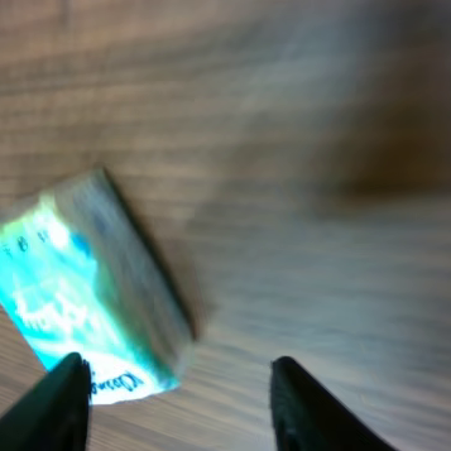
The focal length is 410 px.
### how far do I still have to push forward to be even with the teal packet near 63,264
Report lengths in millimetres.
32 millimetres

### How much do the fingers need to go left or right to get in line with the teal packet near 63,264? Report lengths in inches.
left by 1.5 inches

